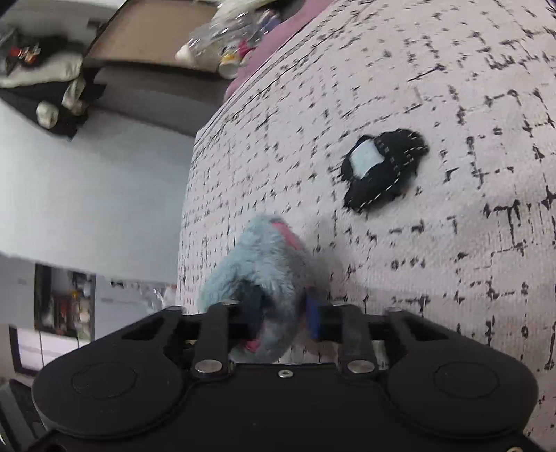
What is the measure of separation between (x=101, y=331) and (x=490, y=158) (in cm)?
282.4

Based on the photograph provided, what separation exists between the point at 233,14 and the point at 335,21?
0.400 meters

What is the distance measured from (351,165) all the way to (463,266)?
0.096 meters

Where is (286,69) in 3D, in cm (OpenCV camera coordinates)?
(0.0, -21.0, 29.5)

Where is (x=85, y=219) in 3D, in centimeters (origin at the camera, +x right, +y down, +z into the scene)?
(-111.2, -5.4, 112.1)

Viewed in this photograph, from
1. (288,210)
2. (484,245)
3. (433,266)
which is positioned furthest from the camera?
(288,210)

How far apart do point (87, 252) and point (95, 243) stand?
7.4cm

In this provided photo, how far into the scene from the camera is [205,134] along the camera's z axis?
524 millimetres

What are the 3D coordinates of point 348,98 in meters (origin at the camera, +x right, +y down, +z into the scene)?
(0.053, -0.113, 0.200)

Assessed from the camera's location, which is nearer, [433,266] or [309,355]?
[433,266]

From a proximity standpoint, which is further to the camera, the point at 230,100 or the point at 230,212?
the point at 230,100

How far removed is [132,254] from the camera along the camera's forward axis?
4.256ft

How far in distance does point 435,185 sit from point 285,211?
0.152m

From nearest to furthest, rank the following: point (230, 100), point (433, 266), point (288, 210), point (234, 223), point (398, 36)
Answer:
point (433, 266), point (398, 36), point (288, 210), point (234, 223), point (230, 100)

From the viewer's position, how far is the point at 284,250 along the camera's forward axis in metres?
0.141

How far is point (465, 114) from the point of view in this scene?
117 millimetres

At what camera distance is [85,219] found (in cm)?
112.1

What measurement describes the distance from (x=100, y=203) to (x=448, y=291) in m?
1.553

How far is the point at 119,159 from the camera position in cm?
122.7

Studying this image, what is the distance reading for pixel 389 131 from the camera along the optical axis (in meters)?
0.164

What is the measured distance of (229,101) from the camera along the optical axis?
42.5 cm

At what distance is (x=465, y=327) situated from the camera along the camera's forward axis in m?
0.103

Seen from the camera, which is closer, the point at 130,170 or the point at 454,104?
the point at 454,104
